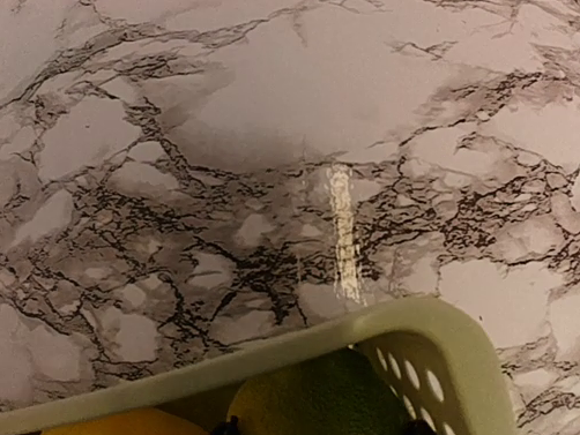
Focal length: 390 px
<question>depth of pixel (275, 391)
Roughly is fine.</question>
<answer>0.09 meters.</answer>
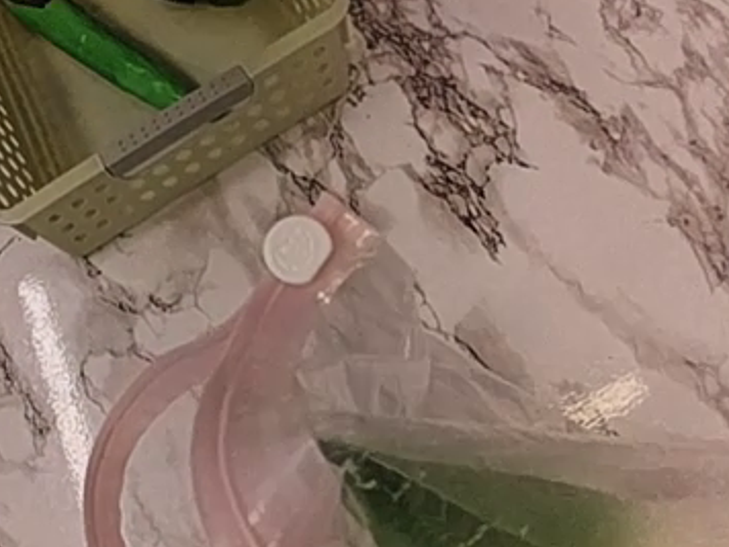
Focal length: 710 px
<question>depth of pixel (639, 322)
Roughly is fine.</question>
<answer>0.35 meters.</answer>
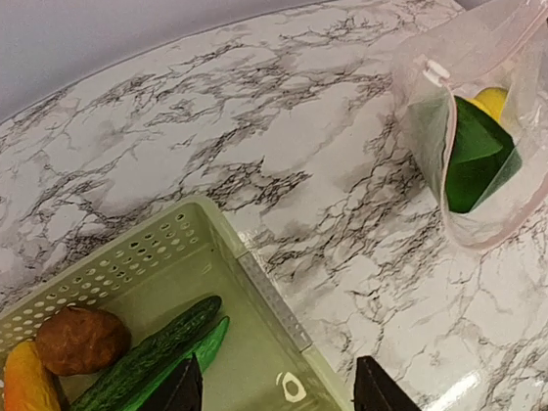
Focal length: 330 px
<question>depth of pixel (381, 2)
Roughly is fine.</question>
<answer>0.54 meters.</answer>
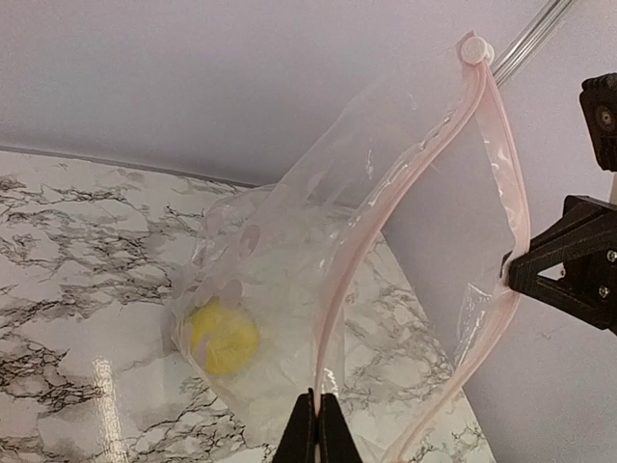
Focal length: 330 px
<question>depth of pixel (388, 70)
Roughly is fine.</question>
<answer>0.49 meters.</answer>
